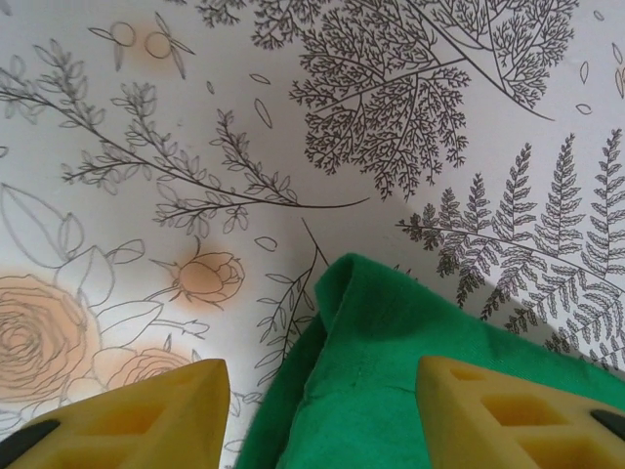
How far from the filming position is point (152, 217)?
4.35 inches

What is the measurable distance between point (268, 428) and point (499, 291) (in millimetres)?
95

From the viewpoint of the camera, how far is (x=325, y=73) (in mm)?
113

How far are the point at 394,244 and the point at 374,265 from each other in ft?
0.039

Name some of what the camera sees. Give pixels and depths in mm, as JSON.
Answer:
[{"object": "t-shirt", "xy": [391, 323], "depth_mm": 117}]

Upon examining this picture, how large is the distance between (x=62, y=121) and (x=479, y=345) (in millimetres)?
142

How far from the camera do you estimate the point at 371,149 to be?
0.394 ft

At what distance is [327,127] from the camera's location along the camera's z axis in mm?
116

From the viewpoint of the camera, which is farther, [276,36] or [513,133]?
[513,133]

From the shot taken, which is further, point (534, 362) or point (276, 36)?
point (534, 362)

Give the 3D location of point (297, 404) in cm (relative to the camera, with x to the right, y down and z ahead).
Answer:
(-0.6, 5.4, 12.1)

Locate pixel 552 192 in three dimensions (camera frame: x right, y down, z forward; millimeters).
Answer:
(85, -15, 136)

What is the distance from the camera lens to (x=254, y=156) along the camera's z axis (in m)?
0.113

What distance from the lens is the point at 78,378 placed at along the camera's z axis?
0.374 feet

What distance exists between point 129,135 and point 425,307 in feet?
0.333

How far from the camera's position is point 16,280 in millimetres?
106

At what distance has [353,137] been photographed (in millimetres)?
118
